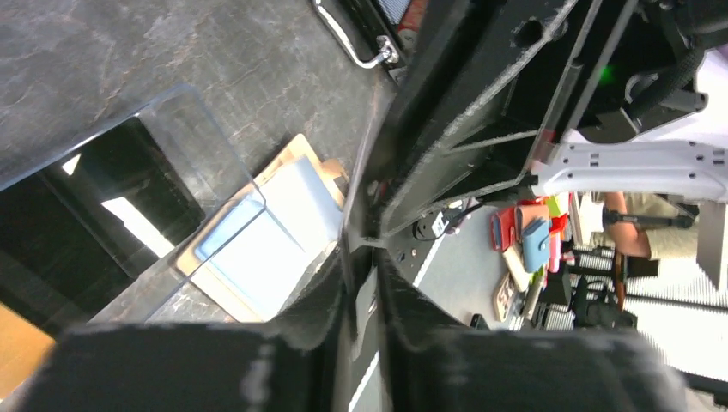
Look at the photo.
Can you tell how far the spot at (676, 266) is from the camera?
366.0 centimeters
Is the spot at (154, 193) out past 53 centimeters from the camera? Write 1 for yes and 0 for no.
0
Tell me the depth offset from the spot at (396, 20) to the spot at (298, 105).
-7.8 centimeters
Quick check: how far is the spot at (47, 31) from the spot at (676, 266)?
477.6 centimeters
